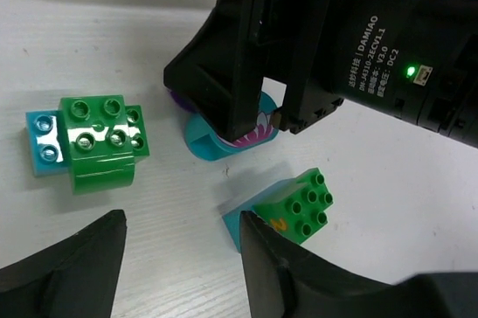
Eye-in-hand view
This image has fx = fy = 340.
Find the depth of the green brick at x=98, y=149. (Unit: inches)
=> 6.7 inches
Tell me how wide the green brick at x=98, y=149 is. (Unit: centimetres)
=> 3.4 centimetres
